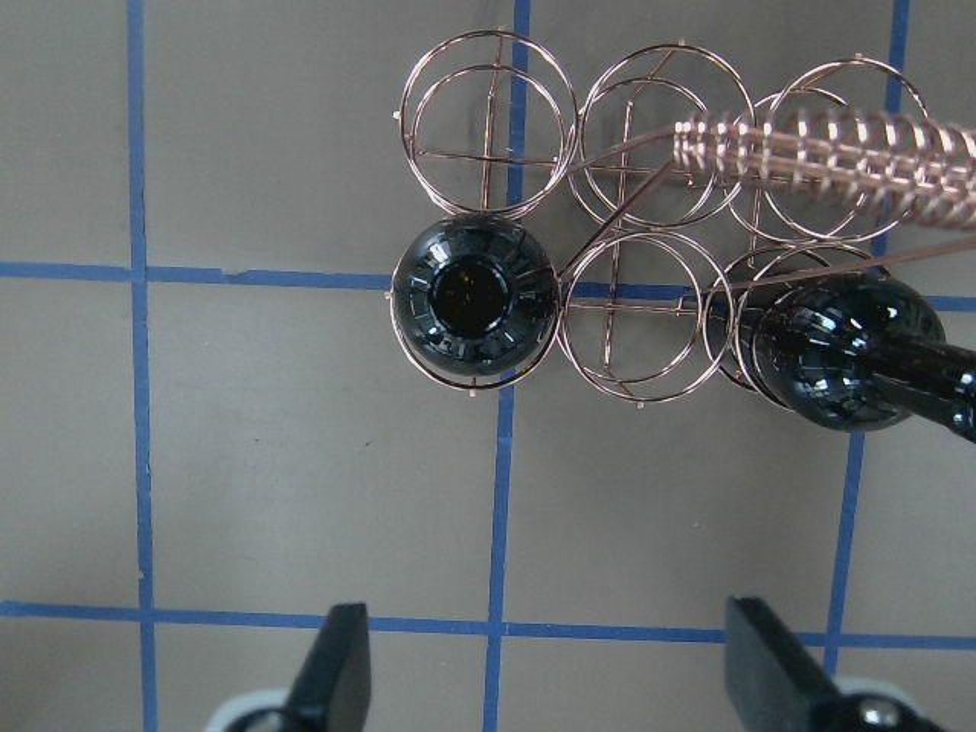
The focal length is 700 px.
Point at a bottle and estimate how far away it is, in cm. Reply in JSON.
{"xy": [851, 351], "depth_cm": 28.6}
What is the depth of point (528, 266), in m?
0.30
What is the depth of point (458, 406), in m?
0.47
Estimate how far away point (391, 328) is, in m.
0.47
